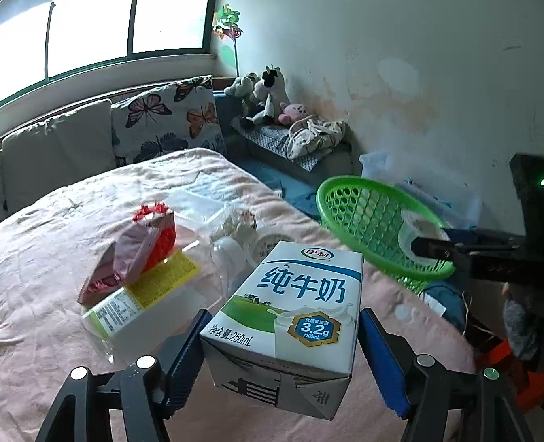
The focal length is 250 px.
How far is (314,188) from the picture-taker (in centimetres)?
109.0

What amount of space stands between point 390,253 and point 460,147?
60.7 centimetres

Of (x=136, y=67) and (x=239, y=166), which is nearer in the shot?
(x=239, y=166)

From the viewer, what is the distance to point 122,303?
15.5cm

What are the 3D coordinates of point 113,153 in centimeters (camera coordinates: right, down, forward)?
(-69.6, -31.5, 91.1)

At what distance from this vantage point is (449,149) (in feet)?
2.477

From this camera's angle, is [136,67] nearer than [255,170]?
No

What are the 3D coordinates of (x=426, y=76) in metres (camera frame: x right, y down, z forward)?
(0.587, -0.591, 0.716)

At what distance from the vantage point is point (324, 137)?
39.84 inches

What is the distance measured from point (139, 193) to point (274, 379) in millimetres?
395

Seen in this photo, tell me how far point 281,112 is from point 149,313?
4.111ft

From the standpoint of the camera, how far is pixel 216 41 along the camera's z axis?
5.311 feet

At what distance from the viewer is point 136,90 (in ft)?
3.911

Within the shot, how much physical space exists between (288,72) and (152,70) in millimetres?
1041

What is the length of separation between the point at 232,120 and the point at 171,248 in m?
1.256

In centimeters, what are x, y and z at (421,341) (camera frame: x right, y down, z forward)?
(15.3, 12.0, 19.9)

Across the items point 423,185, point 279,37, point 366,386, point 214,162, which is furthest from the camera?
point 279,37

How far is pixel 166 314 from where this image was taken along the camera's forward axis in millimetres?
162

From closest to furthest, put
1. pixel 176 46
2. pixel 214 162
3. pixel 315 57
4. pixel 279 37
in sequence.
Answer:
pixel 214 162 → pixel 315 57 → pixel 279 37 → pixel 176 46

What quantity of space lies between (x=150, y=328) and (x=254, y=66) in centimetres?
166.7

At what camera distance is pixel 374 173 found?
743 millimetres

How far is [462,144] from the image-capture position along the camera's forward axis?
70.4cm
